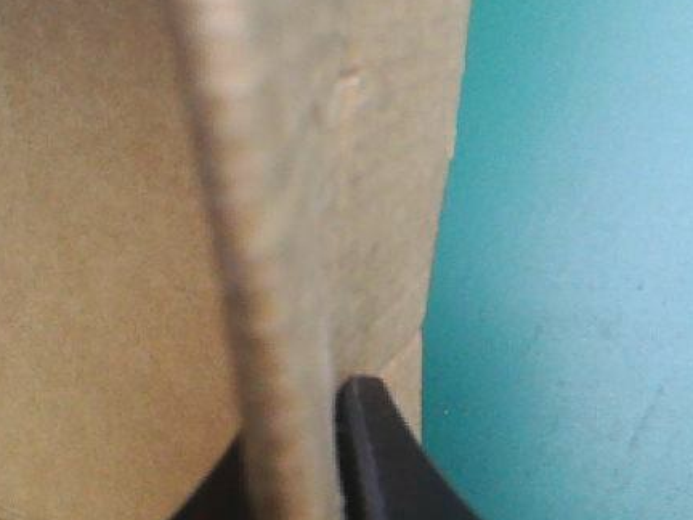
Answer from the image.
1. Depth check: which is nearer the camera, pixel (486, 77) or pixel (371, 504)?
pixel (371, 504)
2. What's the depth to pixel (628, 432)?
292mm
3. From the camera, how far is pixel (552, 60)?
338mm
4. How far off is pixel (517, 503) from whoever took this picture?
295mm
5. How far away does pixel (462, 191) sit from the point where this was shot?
332mm
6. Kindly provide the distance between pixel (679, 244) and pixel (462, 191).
84mm
